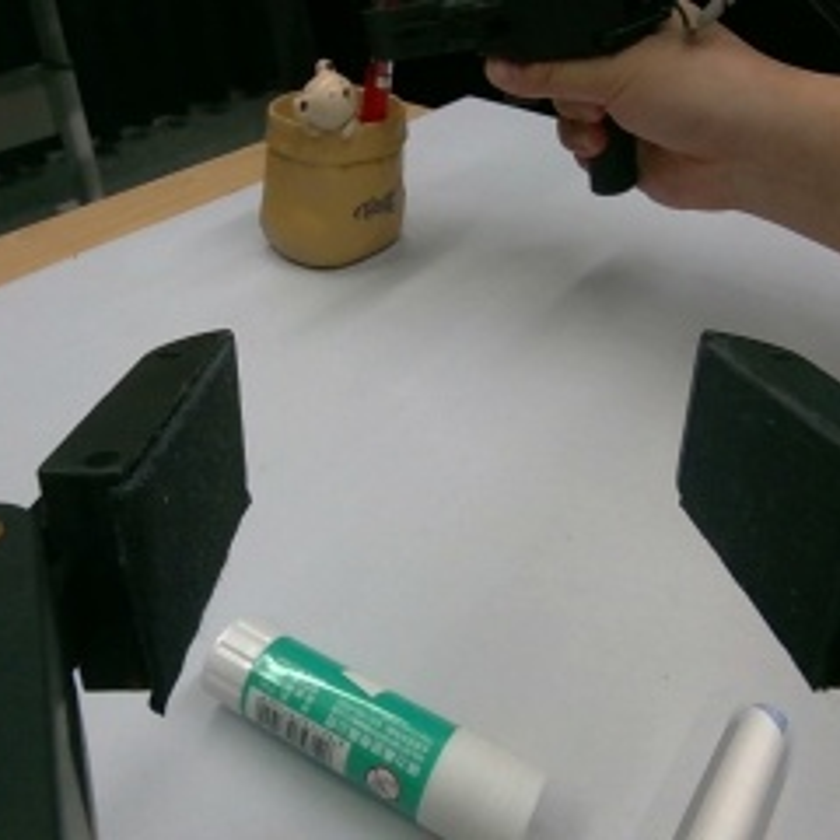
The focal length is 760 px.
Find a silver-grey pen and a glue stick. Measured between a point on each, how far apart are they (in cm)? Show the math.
Silver-grey pen: pixel (736, 796), depth ≈ 20.3 cm
Glue stick: pixel (411, 757), depth ≈ 19.0 cm
Offset in the image plane ≈ 8.9 cm
Depth offset = 20.3 - 19.0 = 1.3 cm
Total distance = √(offset in the image plane² + depth offset²) = √(8.9² + 1.3²) = 9.0 cm
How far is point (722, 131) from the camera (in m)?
0.319
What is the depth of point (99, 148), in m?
2.220
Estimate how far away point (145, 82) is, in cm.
225.3
